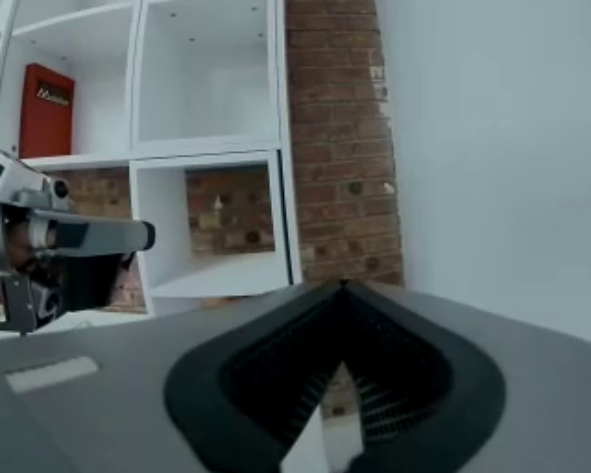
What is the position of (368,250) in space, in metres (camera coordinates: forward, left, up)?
(0.847, -0.218, -0.048)

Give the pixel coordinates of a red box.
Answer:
[45,113]

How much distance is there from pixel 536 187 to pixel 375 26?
2.396ft

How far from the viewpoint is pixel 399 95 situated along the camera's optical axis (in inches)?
25.36

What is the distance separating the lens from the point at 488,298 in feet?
1.406

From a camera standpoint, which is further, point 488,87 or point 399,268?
point 399,268

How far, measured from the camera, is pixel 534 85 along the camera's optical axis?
0.223 m

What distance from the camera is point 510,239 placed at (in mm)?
345

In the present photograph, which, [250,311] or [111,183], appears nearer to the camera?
[250,311]

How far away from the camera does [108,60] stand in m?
0.656

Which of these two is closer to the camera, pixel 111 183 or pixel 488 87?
pixel 488 87

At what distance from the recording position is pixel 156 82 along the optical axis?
51.1 cm

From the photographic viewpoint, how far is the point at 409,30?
1.643 ft

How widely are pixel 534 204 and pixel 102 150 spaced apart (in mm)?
993

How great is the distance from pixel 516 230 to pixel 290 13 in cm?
83.6

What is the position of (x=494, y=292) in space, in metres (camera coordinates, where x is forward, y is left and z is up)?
(0.410, -0.322, -0.115)

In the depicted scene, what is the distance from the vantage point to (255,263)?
67.8cm

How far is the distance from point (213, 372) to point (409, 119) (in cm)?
70.9
